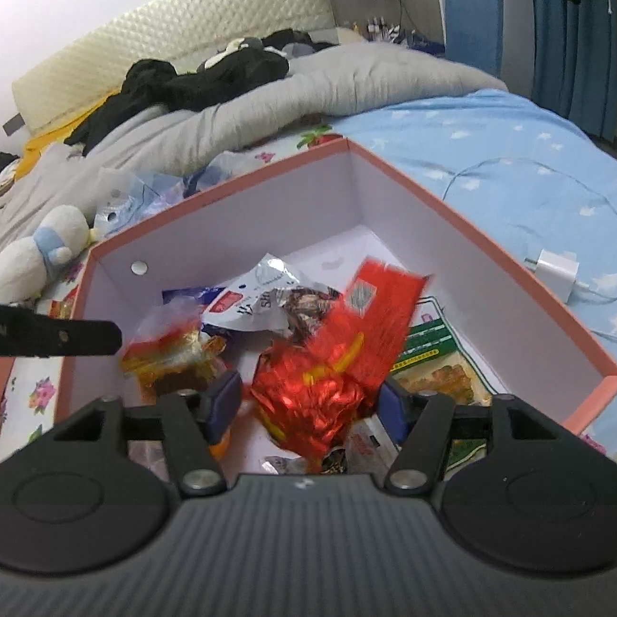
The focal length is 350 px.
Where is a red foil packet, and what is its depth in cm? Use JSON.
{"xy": [329, 375], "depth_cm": 13.4}
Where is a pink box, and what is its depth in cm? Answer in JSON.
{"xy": [490, 266], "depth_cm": 20.0}
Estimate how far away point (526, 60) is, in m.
1.440
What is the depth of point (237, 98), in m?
0.666
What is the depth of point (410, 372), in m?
0.256
